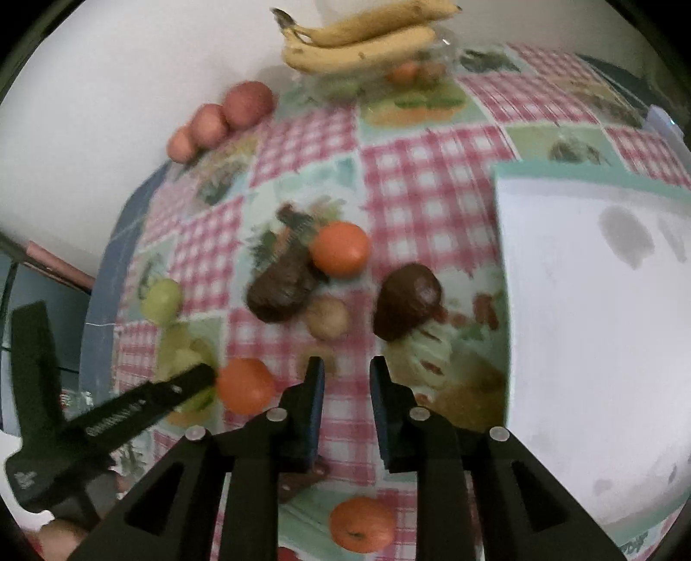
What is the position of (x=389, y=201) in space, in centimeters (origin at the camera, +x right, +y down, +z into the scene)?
(3.2, -6.8, 18.0)

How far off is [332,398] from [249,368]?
0.054 m

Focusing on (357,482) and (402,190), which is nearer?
(357,482)

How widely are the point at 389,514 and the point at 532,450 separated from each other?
8.3 cm

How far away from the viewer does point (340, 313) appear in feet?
0.484

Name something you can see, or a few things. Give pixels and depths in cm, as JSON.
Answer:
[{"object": "small brown fruit", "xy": [326, 318], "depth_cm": 14.6}, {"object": "tangerine", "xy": [340, 248], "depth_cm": 15.0}]

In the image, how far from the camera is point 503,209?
143 millimetres

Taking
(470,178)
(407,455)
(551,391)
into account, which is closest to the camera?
(407,455)

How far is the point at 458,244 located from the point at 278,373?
144 millimetres

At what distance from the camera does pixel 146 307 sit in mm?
214

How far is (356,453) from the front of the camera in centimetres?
13.4

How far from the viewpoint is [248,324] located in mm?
194

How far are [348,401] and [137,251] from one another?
1.400 feet

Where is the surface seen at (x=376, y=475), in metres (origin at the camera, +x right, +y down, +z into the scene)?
(0.018, 0.102, 0.126)

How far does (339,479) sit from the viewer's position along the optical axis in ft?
0.432

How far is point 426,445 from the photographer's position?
0.061 metres

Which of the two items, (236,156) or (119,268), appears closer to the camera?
(236,156)

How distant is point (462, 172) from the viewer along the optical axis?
0.162 m
